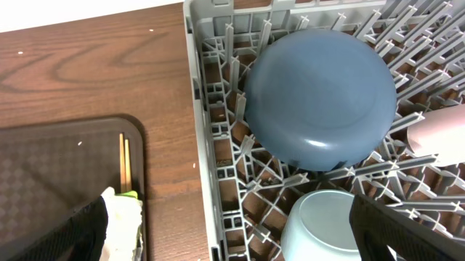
Checking alignment with the dark blue bowl at 320,88: does the arm go left or right?
Hmm, right.

Please report the distance between the lens and the dark blue bowl at 320,88. Use centimeters.
It's about 28.1 cm away.

